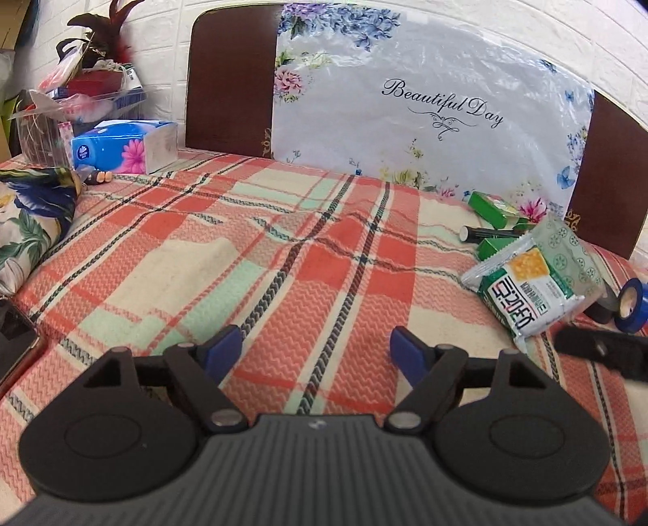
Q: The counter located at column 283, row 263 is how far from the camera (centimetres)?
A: It's roughly 20.0 centimetres from the lens.
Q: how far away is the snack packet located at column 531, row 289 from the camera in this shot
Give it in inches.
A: It's about 6.2 inches away.
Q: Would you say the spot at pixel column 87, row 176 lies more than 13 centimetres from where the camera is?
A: Yes.
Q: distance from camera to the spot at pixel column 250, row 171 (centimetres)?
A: Approximately 34.9 centimetres.
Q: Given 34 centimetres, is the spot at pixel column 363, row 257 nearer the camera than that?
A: Yes.
